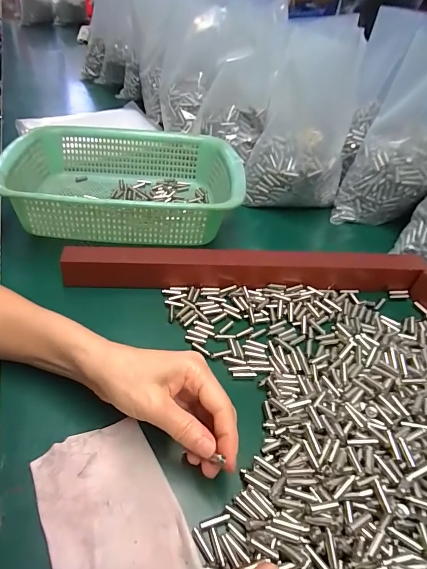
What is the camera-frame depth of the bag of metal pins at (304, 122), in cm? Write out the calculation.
Edge pixels: (324, 17), (286, 206)
Physical size across the line of sight ≈ 26.6 cm
Size in the image = sqrt((324 - 286)^2 + (206 - 17)^2) = 193 px
Focal length ≈ 360 px
Depth = focal length * physical size / size in the image = 360 * 26.6 / 193 = 49.6 cm
